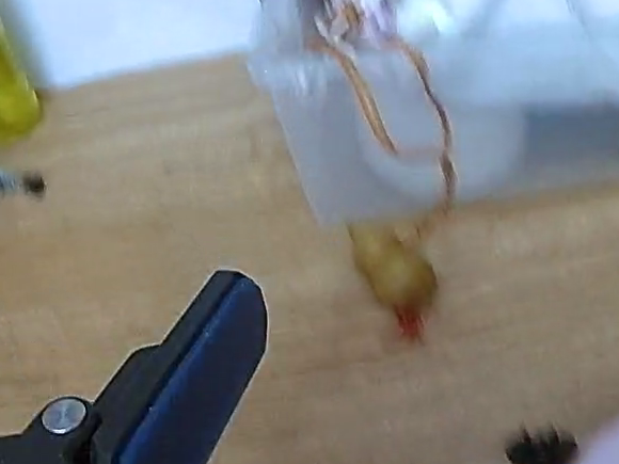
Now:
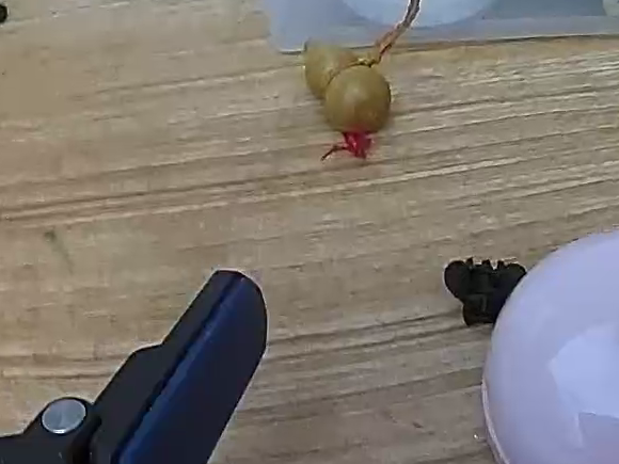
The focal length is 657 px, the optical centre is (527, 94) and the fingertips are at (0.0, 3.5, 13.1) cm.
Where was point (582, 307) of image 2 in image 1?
out of view
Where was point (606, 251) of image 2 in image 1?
out of view
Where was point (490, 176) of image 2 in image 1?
[534, 343]
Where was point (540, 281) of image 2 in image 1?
[594, 453]
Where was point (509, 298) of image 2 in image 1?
out of view
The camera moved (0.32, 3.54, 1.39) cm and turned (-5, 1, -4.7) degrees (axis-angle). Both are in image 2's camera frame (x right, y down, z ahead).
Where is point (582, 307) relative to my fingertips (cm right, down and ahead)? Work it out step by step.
Match in image 1: out of view, so can't triangulate
Depth by eye: about 11.2 cm
Right of the camera: about 1.0 cm
Down from the camera: about 3.8 cm
Offset = (right, down, depth) - fingertips = (1.0, 3.8, 11.2) - (0.0, 3.5, 13.1) = (1.0, 0.3, -1.9) cm
Would the fingertips close on that exact spot? yes
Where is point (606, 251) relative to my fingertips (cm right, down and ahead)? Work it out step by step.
Match in image 1: out of view, so can't triangulate
Depth by eye: about 12.2 cm
Right of the camera = (x - centre x) * depth / focal length = (606 - 527) * 12.2 / 657 = 1.5 cm
Down from the camera = (y - centre y) * depth / focal length = (251 - 94) * 12.2 / 657 = 2.9 cm
Offset = (right, down, depth) - fingertips = (1.5, 2.9, 12.2) - (0.0, 3.5, 13.1) = (1.5, -0.6, -0.9) cm
Would the fingertips close on that exact spot? yes
